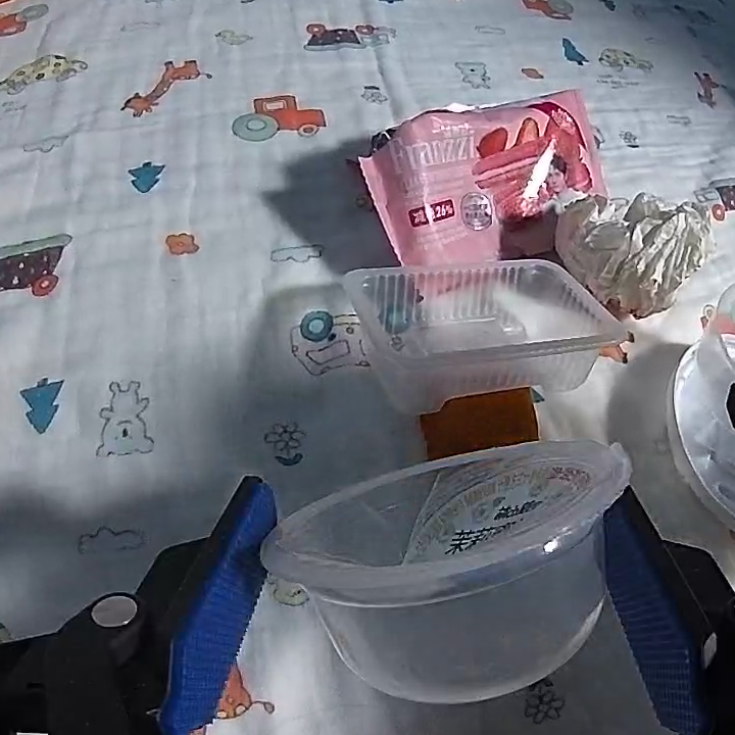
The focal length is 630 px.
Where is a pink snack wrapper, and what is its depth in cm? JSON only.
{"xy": [462, 186], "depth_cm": 24.9}
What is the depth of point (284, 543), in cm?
9.8
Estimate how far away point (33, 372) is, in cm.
18.9
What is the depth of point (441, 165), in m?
0.24
